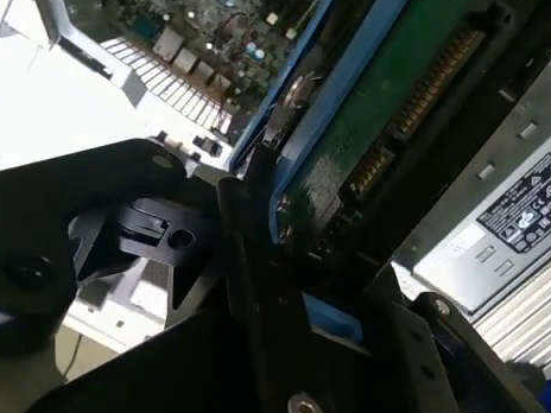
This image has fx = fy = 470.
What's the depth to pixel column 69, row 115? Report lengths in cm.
47.1 cm from the camera.
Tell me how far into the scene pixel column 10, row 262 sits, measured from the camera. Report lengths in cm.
Depth: 6.9 cm.
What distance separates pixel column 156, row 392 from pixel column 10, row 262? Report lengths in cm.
Close to 2.9 cm.
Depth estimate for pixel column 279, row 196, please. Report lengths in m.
0.131 m.
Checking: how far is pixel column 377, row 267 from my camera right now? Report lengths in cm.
Roughly 11.0 cm.
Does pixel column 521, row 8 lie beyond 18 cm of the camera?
Nope.
